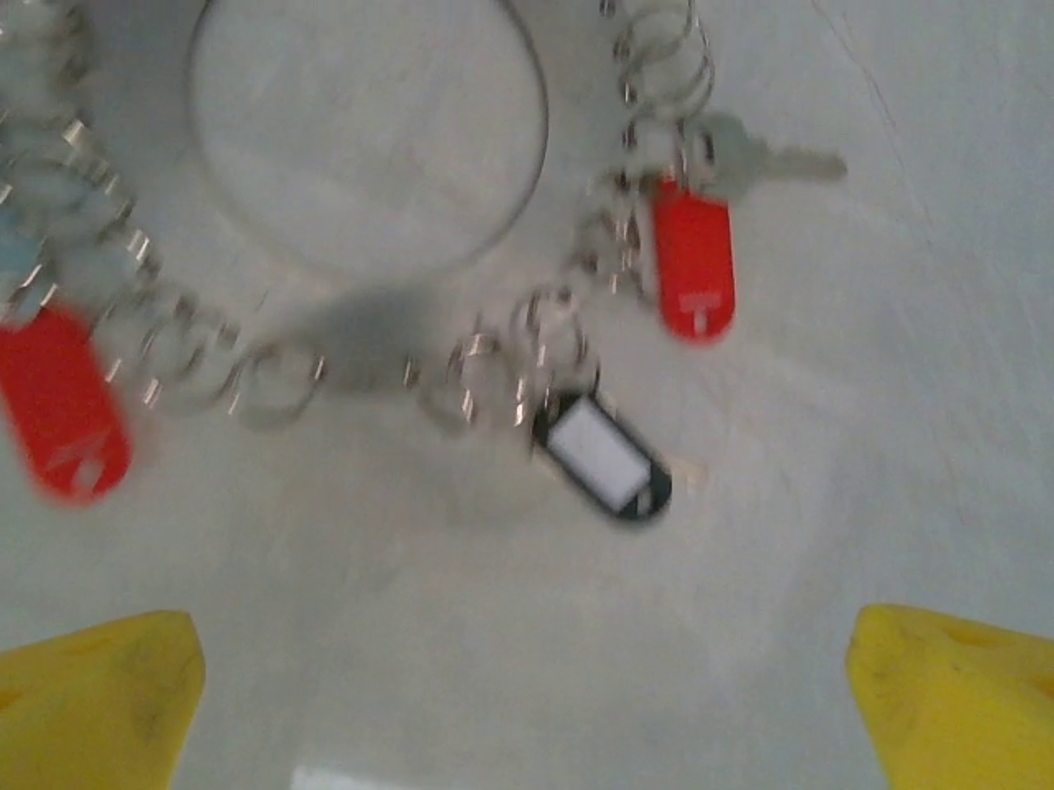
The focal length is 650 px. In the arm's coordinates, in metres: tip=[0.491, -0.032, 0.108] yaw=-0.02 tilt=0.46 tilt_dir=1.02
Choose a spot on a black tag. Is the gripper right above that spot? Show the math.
Black tag: at (595, 448)
Where the gripper would land: (445, 509)
Gap right in the picture: about 0.041 m
Gap up in the picture: about 0.015 m
Picture right, in the arm's axes = (cos(yaw), sin(yaw)) = (cos(-0.02), sin(-0.02)) = (1.000, -0.020)
Picture up, in the arm's axes = (-sin(yaw), cos(yaw)) = (0.020, 1.000)
Move = gap right * picture right + gap up * picture up = 0.041 * (1.000, -0.020) + 0.015 * (0.020, 1.000) = (0.041, 0.014) m
Target = tip + move = (0.491, -0.032) + (0.041, 0.014) = (0.532, -0.018) m
Distance to move = sqrt(0.041^2 + 0.014^2) = 0.043 m
Lined up (within 0.02 m)? 0.043 >= 0.02, so no
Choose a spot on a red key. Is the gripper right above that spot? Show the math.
Red key: at (63, 412)
Where the gripper would land: (445, 509)
Gap right in the picture: about -0.088 m
Gap up in the picture: about 0.028 m
Picture right, in the arm's axes = (cos(yaw), sin(yaw)) = (cos(-0.02), sin(-0.02)) = (1.000, -0.020)
Picture up, in the arm's axes = (-sin(yaw), cos(yaw)) = (0.020, 1.000)
Move = gap right * picture right + gap up * picture up = -0.088 * (1.000, -0.020) + 0.028 * (0.020, 1.000) = (-0.087, 0.030) m
Target = tip + move = (0.491, -0.032) + (-0.087, 0.030) = (0.404, -0.002) m
Distance to move = sqrt((-0.087)^2 + 0.030^2) = 0.092 m
Lined up (within 0.02 m)? 0.092 >= 0.02, so no
